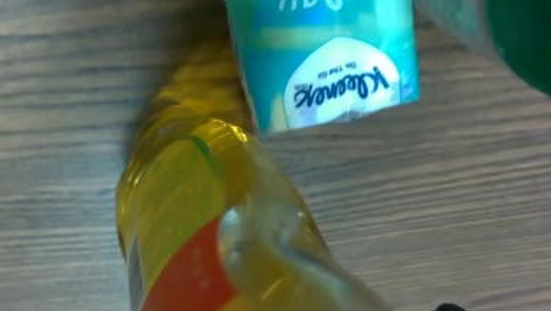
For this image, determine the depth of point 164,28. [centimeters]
The depth is 15.3 centimeters.

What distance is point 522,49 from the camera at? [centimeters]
The camera is 8.8 centimeters from point 522,49.

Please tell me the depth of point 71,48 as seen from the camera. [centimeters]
Maybe 15.2 centimeters.

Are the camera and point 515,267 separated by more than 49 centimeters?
No

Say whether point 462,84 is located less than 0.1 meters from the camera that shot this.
No

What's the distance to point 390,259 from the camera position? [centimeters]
I'd say 22.6 centimeters.

